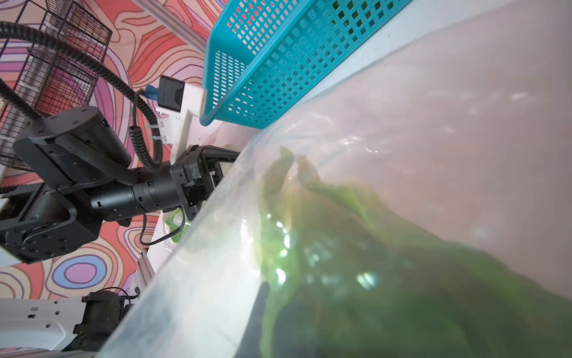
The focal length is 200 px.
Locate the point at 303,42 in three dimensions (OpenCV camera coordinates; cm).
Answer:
(3.1, -14.8, 23.4)

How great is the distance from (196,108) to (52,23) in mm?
611

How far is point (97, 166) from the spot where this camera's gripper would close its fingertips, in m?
0.21

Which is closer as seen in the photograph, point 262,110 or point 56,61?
point 262,110

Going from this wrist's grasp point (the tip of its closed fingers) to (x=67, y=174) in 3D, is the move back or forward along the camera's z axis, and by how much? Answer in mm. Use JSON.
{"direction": "forward", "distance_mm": 108}

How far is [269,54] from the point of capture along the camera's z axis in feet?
0.76

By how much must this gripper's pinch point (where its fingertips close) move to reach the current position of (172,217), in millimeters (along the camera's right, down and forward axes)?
(-173, 10, 237)

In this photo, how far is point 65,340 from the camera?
1.073 ft

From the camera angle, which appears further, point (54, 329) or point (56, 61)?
point (56, 61)

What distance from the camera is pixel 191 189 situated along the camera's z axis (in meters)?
0.23

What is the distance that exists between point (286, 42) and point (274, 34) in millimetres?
18

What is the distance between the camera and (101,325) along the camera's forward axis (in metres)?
0.37

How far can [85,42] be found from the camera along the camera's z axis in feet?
1.76

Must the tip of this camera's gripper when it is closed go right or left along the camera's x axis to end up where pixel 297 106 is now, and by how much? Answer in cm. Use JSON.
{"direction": "right", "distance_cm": 3.3}

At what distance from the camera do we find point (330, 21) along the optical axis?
220mm

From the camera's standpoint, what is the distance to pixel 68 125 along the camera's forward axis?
0.608 ft

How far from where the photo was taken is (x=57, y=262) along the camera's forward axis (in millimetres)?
570

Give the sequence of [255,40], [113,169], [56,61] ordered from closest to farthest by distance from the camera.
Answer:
[113,169] → [255,40] → [56,61]

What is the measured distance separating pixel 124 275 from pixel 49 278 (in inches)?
6.96

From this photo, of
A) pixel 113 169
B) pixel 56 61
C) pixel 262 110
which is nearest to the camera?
pixel 113 169

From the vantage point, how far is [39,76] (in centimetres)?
49.3

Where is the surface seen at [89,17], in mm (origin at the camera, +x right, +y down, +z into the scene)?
(-499, -401, 534)

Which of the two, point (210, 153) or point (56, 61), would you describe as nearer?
point (210, 153)

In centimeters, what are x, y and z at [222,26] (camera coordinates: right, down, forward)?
(-10.7, -28.7, 40.5)

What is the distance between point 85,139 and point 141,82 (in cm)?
59.6

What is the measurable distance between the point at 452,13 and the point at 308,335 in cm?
27.8

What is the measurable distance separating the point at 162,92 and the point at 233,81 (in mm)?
205
